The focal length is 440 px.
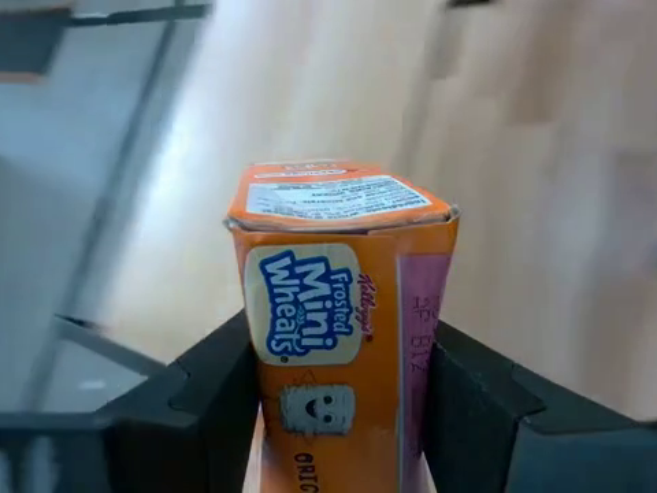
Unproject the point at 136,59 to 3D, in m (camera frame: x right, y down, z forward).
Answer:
(-0.887, -0.861, 1.977)

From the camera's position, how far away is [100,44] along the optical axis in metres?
2.120

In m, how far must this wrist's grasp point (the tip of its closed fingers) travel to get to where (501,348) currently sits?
0.287

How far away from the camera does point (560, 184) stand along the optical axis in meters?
0.374

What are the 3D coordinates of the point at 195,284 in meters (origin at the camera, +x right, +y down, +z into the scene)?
(-0.148, 0.042, 0.482)

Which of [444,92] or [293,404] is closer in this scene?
[293,404]

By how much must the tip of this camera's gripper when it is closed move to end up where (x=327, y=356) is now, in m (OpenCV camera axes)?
(-0.002, 0.000, -0.028)

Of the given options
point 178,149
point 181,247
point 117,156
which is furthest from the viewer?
point 117,156

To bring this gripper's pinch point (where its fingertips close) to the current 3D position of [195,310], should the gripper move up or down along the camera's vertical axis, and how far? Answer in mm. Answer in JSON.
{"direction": "down", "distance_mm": 49}

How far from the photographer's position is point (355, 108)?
1.526ft

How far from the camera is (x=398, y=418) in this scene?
0.280 feet

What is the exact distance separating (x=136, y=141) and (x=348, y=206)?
6.503 ft

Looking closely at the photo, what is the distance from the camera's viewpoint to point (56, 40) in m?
2.287

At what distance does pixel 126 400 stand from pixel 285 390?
0.031 metres

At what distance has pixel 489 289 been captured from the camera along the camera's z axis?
37.1cm

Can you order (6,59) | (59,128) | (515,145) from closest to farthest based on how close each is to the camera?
(515,145) < (59,128) < (6,59)

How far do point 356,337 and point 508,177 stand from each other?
1.150ft

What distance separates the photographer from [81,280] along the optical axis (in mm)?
1759

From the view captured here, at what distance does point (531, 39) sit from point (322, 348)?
1.426ft

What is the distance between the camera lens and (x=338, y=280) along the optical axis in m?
0.078

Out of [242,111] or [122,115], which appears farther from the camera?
[122,115]

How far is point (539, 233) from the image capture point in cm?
36.9

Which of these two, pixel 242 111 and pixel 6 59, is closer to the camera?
pixel 242 111

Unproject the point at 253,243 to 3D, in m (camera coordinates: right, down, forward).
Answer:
(-0.013, -0.001, 0.077)

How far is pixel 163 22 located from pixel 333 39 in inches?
72.10

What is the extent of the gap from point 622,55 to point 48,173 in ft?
7.514

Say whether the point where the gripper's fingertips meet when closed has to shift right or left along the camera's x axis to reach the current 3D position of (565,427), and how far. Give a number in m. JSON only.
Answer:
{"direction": "right", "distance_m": 0.027}
